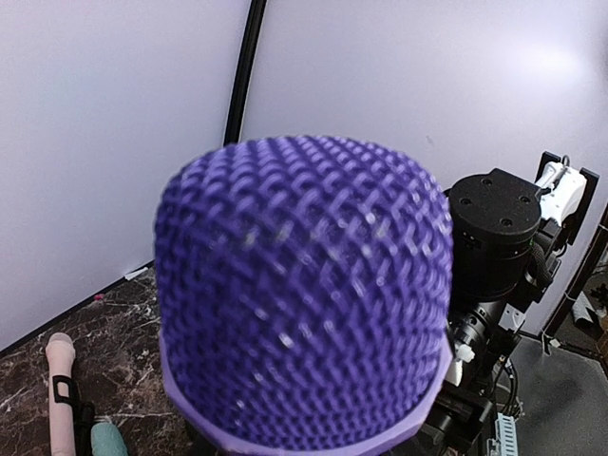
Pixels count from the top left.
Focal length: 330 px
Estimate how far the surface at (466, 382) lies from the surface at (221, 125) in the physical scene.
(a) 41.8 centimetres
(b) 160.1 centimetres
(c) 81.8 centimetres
c
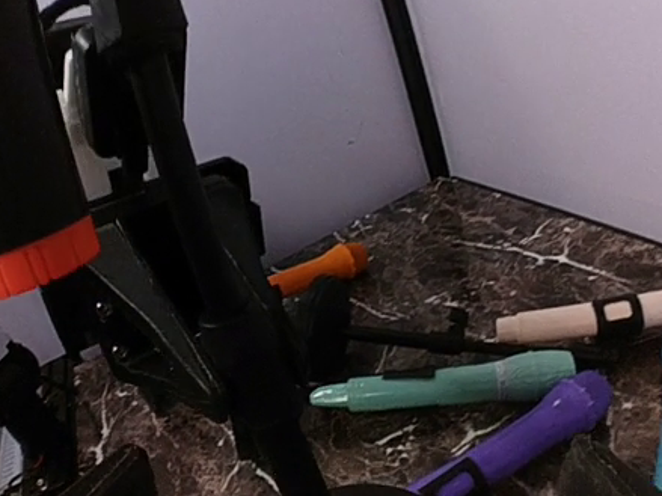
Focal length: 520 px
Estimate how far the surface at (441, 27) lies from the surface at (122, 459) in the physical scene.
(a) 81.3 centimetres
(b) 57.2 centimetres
a
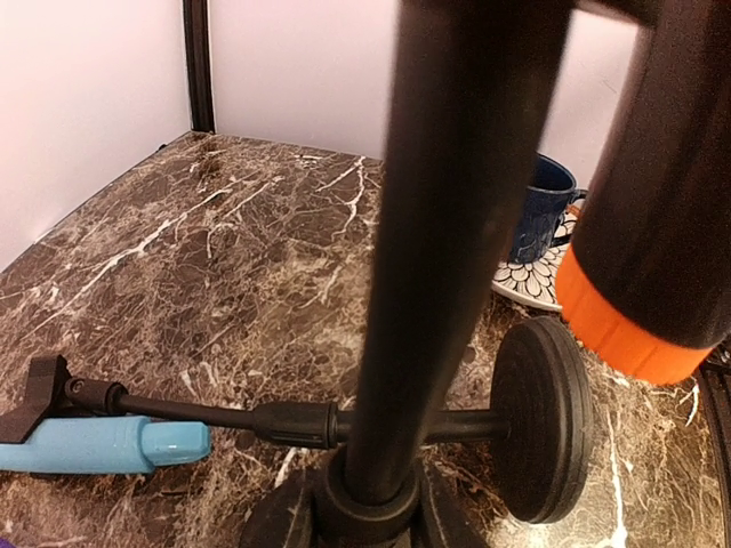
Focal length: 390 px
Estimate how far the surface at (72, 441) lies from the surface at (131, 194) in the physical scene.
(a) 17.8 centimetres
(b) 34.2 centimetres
b
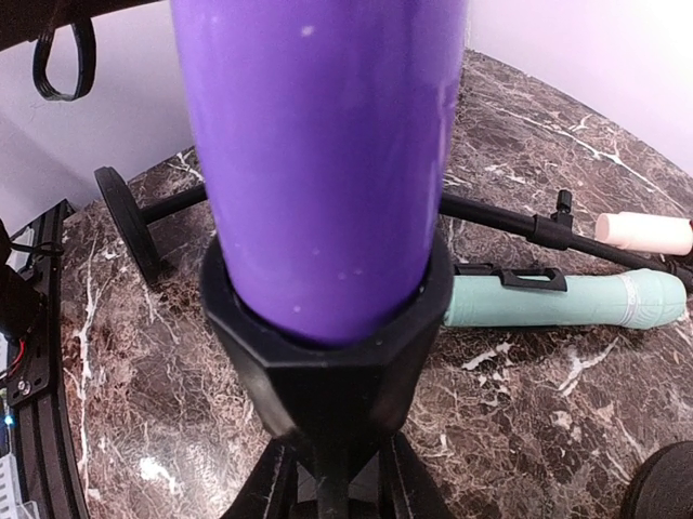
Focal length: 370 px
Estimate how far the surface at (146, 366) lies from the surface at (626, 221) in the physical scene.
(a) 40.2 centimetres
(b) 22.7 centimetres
a
